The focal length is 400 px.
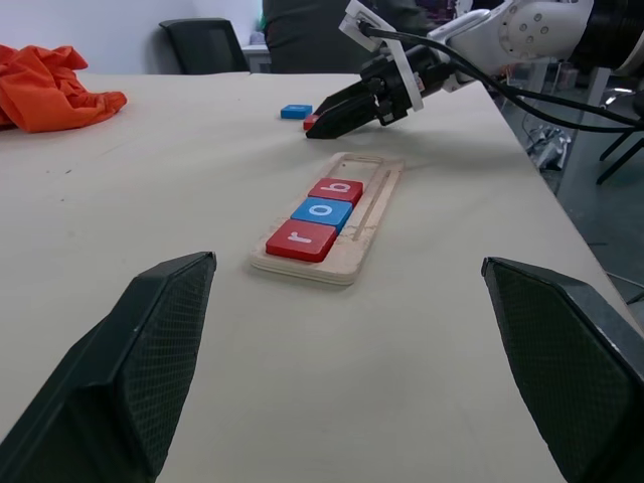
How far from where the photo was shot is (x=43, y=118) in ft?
1.34

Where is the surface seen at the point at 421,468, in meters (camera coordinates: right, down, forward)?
(0.027, 0.062, 0.107)

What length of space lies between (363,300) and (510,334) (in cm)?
9.4

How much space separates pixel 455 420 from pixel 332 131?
29.3 cm

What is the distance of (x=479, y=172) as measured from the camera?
29.9 cm

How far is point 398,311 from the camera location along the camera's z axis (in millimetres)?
171

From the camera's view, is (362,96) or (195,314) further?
(362,96)

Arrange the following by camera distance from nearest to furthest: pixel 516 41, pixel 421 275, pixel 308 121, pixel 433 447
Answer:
pixel 433 447, pixel 421 275, pixel 516 41, pixel 308 121

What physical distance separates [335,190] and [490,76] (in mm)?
188

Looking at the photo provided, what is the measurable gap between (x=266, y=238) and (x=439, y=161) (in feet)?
0.57

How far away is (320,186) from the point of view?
0.853 ft

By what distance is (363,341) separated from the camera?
15.5 cm

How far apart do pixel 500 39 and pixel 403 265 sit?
22.9cm

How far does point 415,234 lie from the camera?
0.23 metres

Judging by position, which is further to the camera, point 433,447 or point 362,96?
point 362,96

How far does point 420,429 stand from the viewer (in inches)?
4.67

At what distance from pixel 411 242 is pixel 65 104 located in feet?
1.32

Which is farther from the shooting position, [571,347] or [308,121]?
[308,121]

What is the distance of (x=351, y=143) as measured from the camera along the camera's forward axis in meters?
0.36

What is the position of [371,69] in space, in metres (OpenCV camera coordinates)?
(0.044, -0.154, 0.348)

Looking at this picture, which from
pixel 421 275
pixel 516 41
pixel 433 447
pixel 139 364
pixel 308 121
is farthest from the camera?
pixel 308 121

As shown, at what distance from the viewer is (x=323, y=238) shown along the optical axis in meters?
0.20

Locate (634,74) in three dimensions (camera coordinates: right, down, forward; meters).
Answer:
(0.241, -0.131, 0.299)
